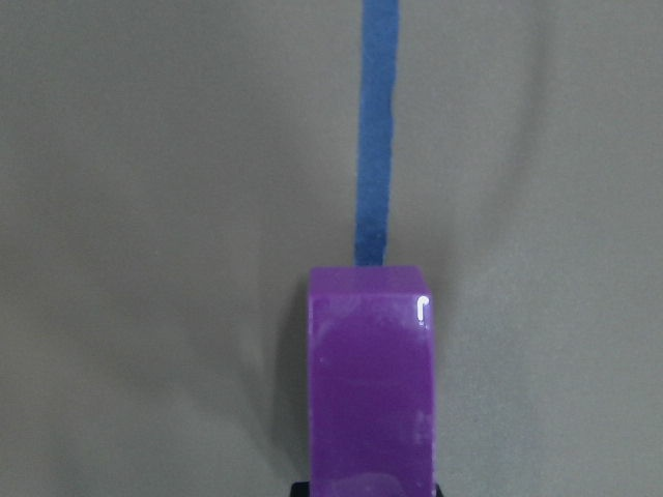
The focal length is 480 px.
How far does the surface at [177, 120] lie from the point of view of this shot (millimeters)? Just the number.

138

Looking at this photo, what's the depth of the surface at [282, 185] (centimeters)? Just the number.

14.3

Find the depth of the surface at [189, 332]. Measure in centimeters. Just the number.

15.6

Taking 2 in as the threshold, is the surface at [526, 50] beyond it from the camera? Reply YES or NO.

YES

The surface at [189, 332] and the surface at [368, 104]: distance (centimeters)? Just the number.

9.1

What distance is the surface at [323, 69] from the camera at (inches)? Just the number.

5.3

